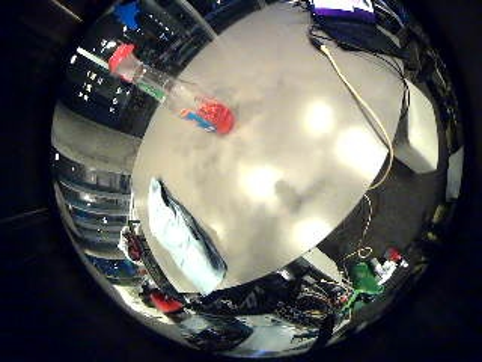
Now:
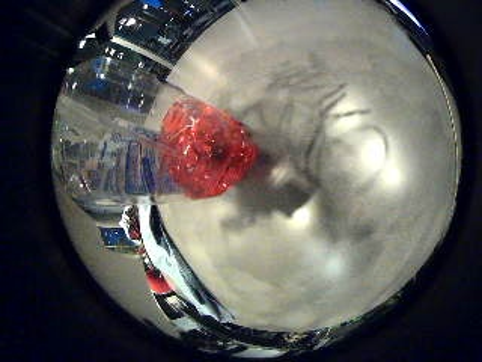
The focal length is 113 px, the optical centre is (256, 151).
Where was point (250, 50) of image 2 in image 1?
[218, 87]
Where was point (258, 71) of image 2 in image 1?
[221, 98]
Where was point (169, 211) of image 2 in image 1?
[178, 178]
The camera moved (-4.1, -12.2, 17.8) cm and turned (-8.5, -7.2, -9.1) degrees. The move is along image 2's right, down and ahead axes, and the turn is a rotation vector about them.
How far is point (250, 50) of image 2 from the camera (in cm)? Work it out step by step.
Same point in image 1: (218, 87)
Lens distortion: too large to triangulate
Depth by eye ≈ 14.0 cm
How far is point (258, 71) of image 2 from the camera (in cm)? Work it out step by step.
Same point in image 1: (221, 98)
Lens distortion: too large to triangulate
Depth by eye ≈ 12.3 cm
